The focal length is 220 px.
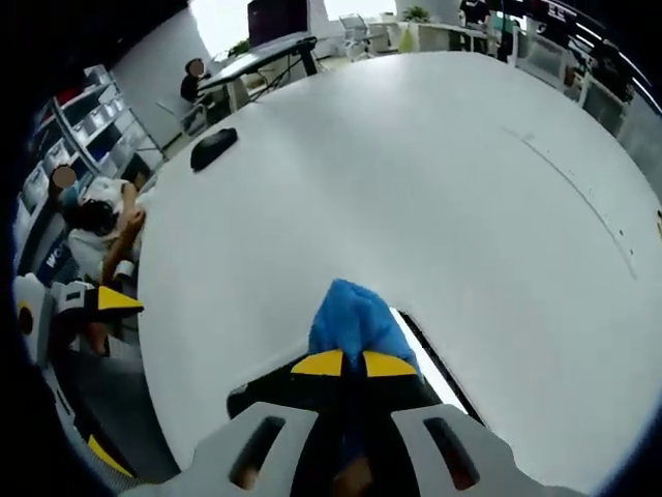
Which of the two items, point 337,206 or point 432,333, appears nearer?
point 432,333

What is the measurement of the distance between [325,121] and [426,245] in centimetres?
23.6

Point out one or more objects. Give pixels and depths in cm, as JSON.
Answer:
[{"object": "cloth", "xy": [352, 321], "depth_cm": 11.1}]

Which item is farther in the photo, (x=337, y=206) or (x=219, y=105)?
(x=219, y=105)

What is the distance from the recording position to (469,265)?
0.479 feet

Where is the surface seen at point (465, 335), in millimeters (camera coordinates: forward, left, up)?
(124, -82, -56)

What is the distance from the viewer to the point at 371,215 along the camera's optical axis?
18.2cm

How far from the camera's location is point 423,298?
0.143 meters

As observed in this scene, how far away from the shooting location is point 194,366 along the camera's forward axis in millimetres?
147

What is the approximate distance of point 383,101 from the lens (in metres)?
0.279

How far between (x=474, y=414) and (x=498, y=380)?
2.9 cm

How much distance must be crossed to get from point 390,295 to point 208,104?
2770 mm

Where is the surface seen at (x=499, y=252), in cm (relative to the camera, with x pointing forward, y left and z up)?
(14.5, -12.4, 0.1)

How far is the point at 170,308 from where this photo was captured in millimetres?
181

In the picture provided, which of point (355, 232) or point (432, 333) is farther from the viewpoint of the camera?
point (355, 232)

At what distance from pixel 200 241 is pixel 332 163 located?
0.582ft

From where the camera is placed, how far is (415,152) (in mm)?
210

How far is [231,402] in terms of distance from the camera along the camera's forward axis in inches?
4.90
